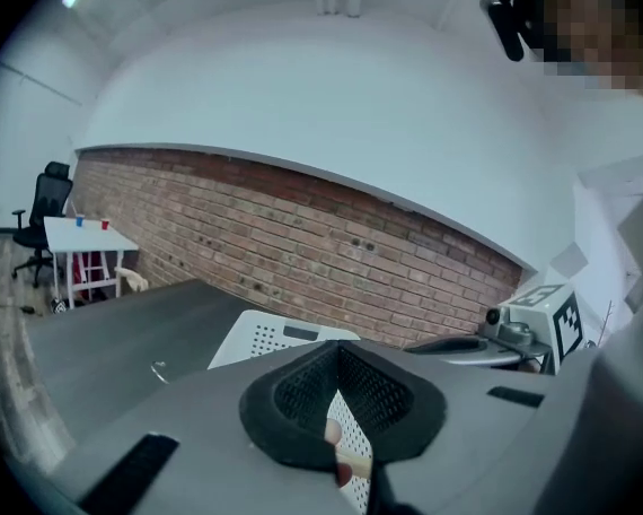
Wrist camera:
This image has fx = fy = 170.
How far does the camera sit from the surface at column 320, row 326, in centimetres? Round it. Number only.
37
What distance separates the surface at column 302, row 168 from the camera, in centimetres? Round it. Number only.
69
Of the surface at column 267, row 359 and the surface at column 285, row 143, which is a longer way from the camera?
surface at column 285, row 143
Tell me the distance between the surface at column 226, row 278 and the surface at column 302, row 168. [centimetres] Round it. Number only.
66
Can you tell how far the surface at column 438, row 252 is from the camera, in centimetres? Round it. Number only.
75
